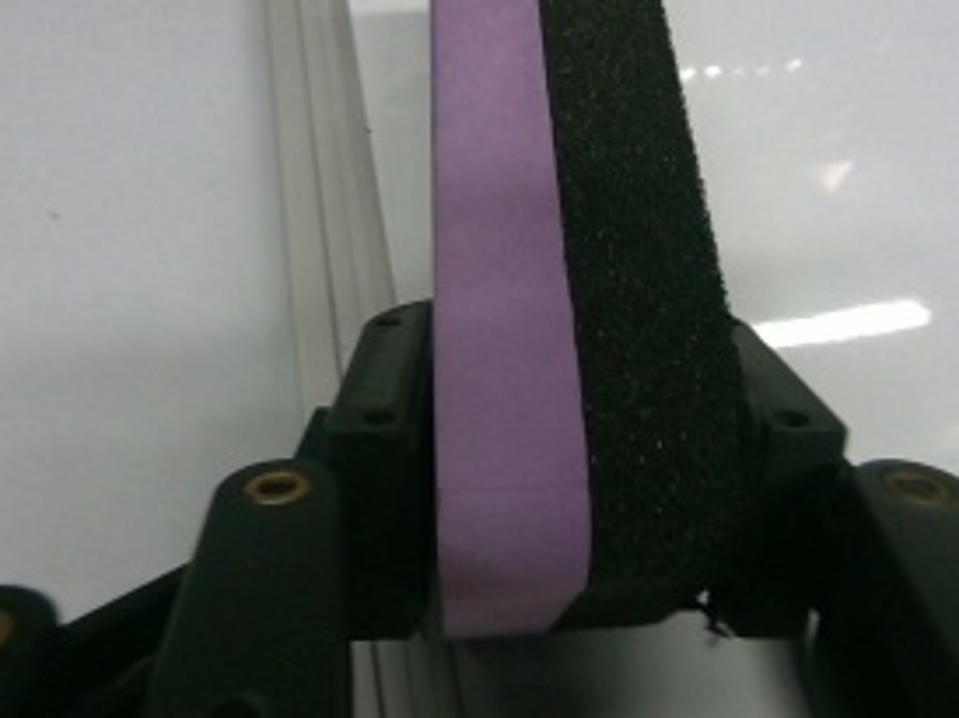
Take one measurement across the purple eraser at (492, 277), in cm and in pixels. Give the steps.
Actual span ≈ 1.3 cm
Endpoints: (435, 279), (564, 275)
Span in pixels = sqrt((564 - 435)^2 + (279 - 275)^2) = 129 px
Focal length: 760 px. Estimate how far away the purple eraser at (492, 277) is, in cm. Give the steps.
Distance = focal length * actual span / span in pixels = 760 * 1.3 / 129 = 7.7 cm
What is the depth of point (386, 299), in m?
0.123
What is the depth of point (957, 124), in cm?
15.0
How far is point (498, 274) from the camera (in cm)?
7.7
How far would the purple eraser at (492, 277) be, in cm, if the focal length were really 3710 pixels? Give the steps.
Distance = focal length * actual span / span in pixels = 3710 * 1.3 / 129 = 37.4 cm
